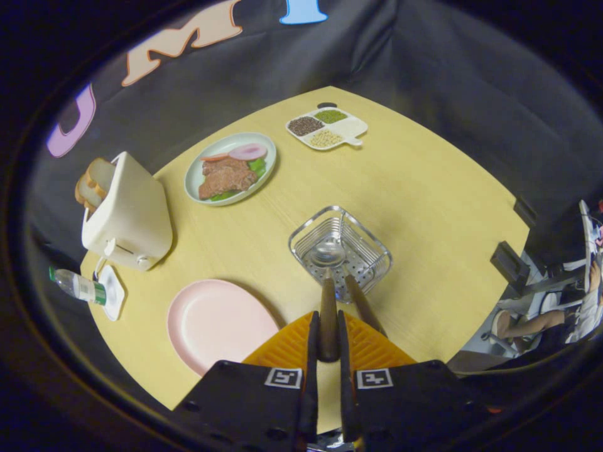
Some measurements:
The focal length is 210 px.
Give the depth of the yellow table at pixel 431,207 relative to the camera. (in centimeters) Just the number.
32.7
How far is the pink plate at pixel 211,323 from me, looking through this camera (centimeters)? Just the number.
27.1
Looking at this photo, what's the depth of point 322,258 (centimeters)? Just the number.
27.5
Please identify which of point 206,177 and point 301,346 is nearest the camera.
point 301,346
